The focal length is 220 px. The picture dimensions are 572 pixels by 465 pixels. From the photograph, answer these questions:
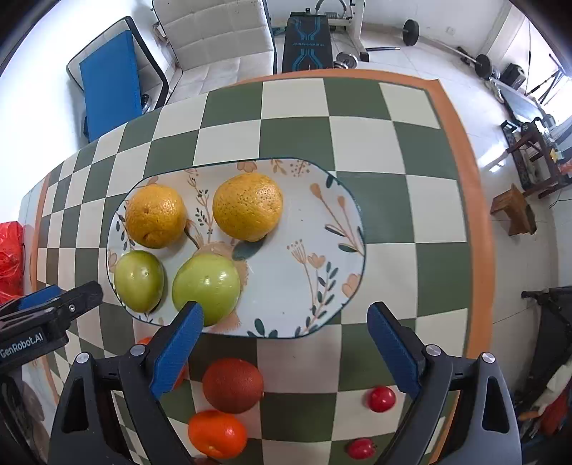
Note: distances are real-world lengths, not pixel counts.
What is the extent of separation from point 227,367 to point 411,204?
237 mm

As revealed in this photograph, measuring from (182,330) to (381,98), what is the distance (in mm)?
318

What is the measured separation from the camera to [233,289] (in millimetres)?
167

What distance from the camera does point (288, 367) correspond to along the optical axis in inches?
7.54

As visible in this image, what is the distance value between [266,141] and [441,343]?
0.979ft

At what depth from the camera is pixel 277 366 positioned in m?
0.193

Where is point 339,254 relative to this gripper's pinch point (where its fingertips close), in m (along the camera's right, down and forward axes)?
(0.047, -0.026, 0.058)

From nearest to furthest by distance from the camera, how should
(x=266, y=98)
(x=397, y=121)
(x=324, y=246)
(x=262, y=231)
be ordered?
(x=262, y=231)
(x=324, y=246)
(x=397, y=121)
(x=266, y=98)

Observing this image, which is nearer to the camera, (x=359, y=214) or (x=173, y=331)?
(x=173, y=331)

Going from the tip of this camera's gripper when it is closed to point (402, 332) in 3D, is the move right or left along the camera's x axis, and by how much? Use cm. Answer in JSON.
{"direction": "right", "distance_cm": 5.1}

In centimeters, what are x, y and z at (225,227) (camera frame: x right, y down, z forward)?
(-4.5, -1.1, 16.4)

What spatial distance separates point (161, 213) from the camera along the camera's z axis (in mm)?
163

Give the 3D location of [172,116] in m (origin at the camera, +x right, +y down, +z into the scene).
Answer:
(-0.161, -0.183, 0.251)

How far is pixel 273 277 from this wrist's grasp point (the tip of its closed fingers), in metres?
0.069

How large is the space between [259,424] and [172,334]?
0.193m

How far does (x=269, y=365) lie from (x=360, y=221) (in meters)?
0.160

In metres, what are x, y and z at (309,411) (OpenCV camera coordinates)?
(0.027, 0.177, 0.182)

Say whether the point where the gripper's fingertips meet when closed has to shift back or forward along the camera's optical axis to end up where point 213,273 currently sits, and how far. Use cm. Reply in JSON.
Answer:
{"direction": "forward", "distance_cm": 2.9}

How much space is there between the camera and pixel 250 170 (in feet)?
0.653

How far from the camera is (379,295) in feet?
0.633

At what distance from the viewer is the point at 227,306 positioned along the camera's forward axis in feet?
0.546

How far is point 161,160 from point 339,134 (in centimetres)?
22.2

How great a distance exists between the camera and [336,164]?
0.706ft

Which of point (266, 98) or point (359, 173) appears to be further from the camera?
point (266, 98)

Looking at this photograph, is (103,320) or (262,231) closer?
(262,231)

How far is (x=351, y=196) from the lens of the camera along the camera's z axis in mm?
178

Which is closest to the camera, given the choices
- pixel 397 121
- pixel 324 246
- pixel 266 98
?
pixel 324 246
